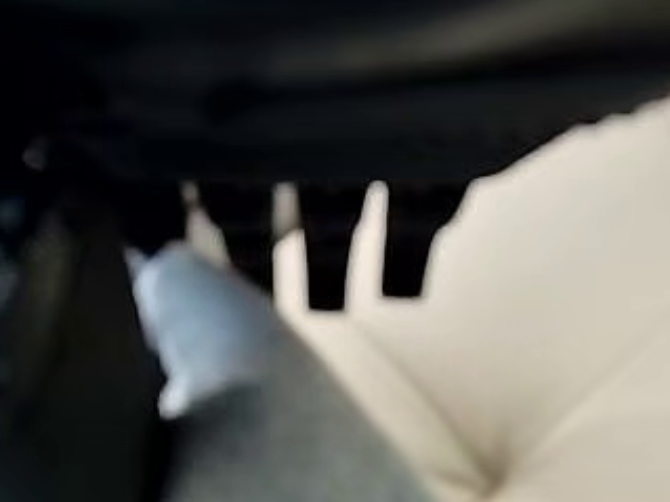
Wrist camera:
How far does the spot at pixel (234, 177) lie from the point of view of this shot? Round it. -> 3 inches.
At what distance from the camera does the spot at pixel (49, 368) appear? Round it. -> 2 inches.
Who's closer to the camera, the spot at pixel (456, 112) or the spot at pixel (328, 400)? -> The spot at pixel (456, 112).
